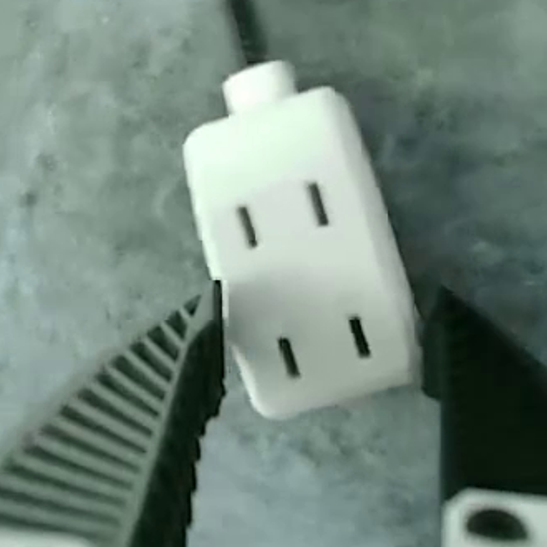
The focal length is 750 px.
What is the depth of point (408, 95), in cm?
13.6
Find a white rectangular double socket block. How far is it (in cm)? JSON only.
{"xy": [295, 232], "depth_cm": 11.2}
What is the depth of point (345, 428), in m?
0.14
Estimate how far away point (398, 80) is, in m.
0.14
